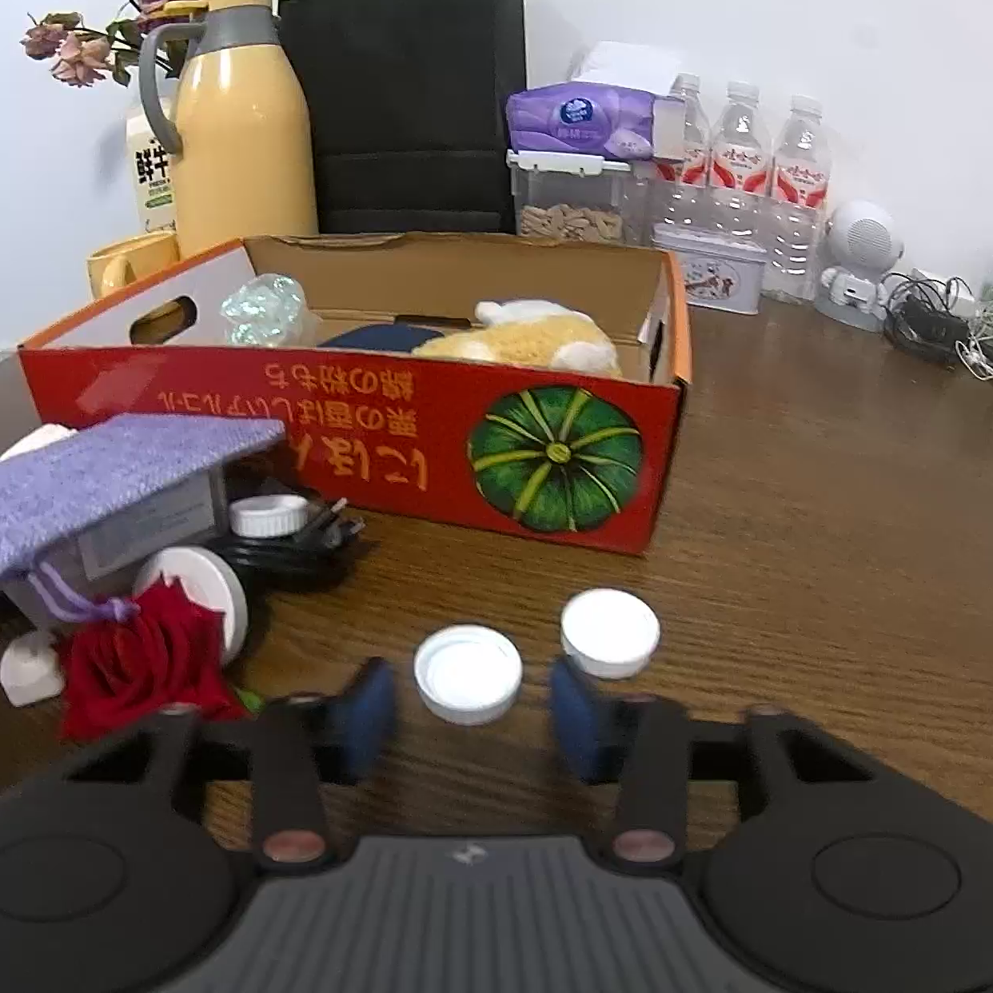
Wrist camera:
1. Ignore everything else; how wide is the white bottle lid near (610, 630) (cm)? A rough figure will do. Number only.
3
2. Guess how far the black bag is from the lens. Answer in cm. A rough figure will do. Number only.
44
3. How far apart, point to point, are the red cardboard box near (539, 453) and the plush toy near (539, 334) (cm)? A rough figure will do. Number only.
7
